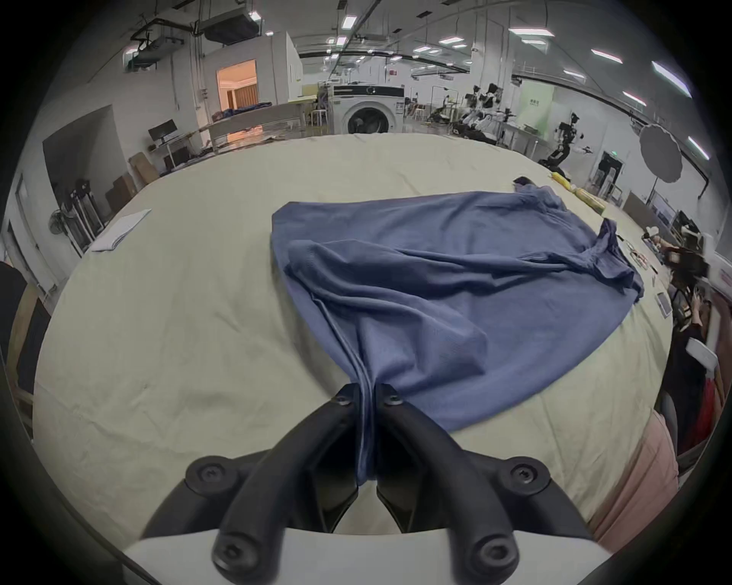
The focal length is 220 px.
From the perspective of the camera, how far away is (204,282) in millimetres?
228

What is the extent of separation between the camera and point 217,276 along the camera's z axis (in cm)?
23.6

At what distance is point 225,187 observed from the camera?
1.300 ft

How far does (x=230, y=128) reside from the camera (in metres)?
1.06

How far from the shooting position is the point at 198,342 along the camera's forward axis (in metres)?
0.18

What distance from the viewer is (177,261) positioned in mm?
264

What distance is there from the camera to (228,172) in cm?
46.0

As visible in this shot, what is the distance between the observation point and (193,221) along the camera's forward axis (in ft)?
1.08
